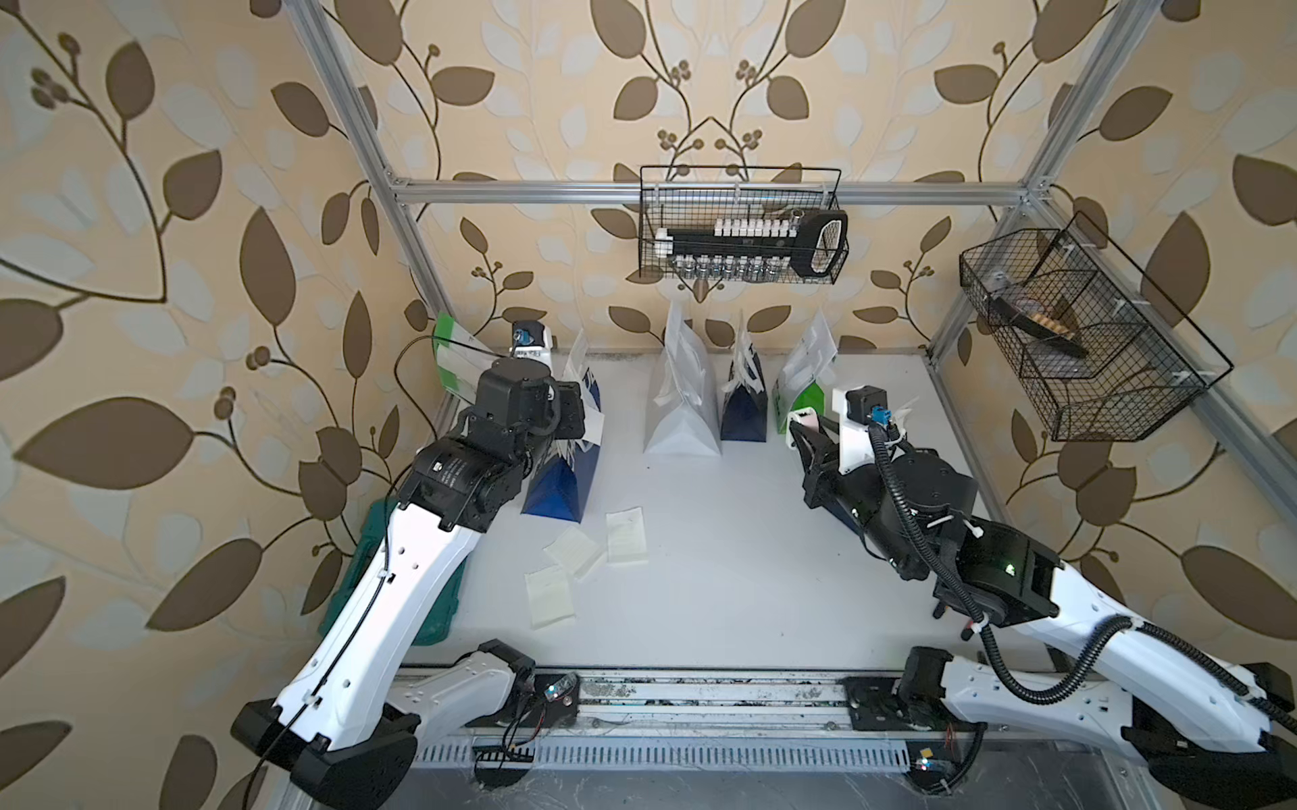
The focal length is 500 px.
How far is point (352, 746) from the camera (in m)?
0.38
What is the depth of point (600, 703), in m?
0.77
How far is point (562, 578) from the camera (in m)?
0.88
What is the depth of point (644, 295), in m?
1.14
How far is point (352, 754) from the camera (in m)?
0.37
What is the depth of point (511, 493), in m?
0.47
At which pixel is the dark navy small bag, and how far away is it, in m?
(750, 368), 0.979 m
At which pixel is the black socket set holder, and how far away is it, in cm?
(812, 243), 85.1 cm
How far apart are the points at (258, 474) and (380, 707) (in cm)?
44.5
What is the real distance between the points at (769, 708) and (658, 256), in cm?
74.7
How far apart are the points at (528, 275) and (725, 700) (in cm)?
90.3
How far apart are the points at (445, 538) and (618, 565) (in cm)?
52.8
